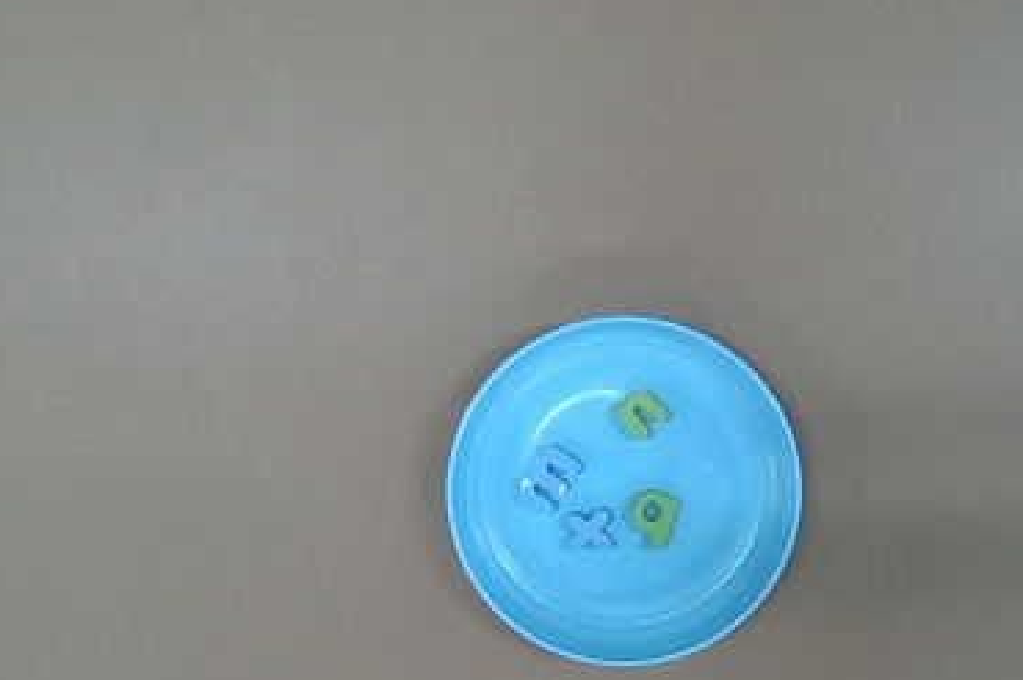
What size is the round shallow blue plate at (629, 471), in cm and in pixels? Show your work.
Real span: about 19.9 cm
Opposite edges: (449, 492), (803, 492)
Span in pixels = 803 - 449 = 354 px
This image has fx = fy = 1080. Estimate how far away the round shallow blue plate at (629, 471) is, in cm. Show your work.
Depth = focal length * real span / span in pixels = 1080 * 19.9 / 354 = 60.7 cm
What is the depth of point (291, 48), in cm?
61.8
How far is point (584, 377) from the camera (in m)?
0.62
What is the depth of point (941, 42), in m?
0.61
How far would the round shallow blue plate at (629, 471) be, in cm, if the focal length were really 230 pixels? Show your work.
Depth = focal length * real span / span in pixels = 230 * 19.9 / 354 = 12.9 cm
